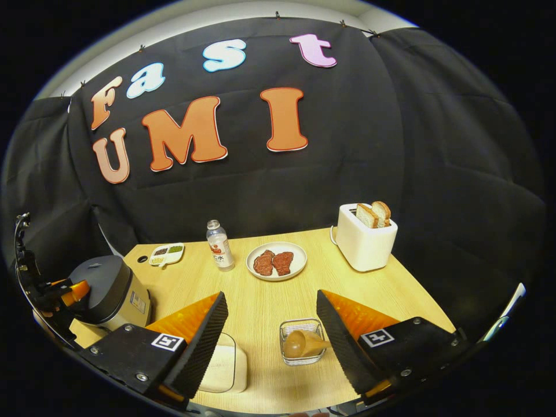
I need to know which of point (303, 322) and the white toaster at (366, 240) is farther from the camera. the white toaster at (366, 240)
